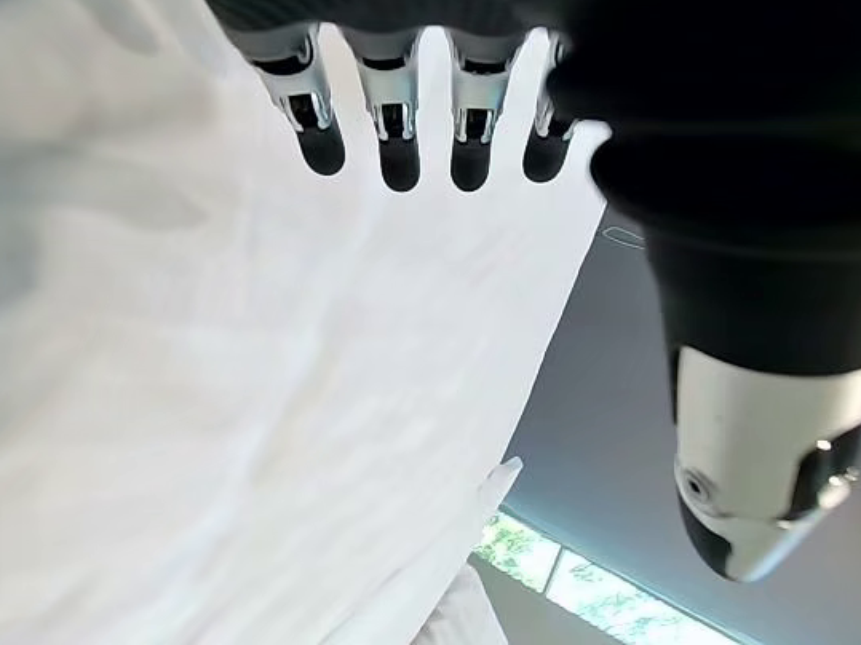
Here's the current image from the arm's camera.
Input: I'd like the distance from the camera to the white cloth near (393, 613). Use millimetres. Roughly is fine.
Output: Roughly 688mm.
